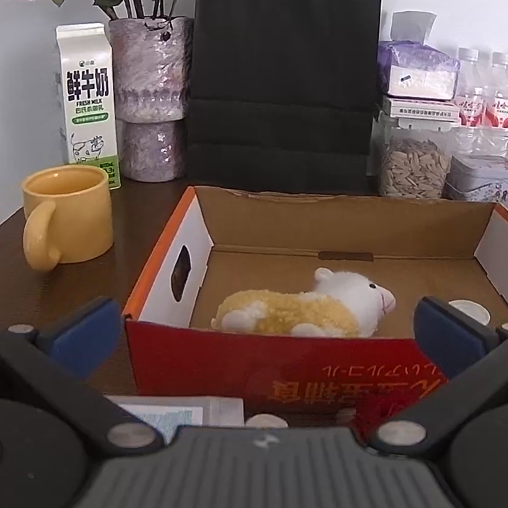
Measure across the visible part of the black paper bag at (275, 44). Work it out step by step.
True size ≈ 24.6 cm
Opposite edges: (193, 40), (376, 50)
Size in pixels = √((376 - 193)² + (50 - 40)²) = 183 px
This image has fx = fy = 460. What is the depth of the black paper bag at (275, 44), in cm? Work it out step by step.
Depth = focal length · true size / size in pixels = 460 · 24.6 / 183 = 61.8 cm
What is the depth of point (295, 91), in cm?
61.5
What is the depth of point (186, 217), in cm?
40.9
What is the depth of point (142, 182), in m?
0.671
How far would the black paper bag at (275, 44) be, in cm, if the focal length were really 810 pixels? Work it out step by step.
Depth = focal length · true size / size in pixels = 810 · 24.6 / 183 = 108.9 cm
